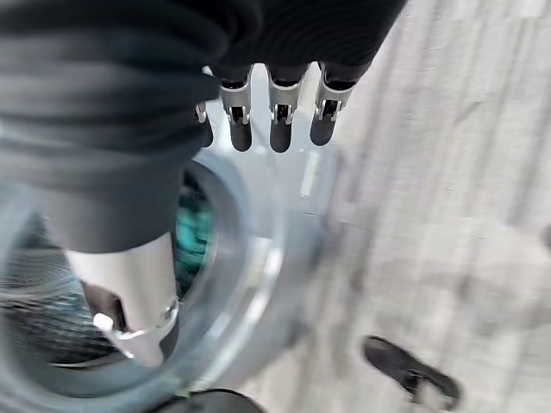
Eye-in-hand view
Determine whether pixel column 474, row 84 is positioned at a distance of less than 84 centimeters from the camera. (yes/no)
Yes
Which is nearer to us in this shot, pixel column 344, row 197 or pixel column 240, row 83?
pixel column 240, row 83
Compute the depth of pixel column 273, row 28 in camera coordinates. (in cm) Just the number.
6.4
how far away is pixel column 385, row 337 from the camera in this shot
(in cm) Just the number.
60.9
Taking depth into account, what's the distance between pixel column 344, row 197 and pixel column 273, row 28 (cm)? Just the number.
62.7
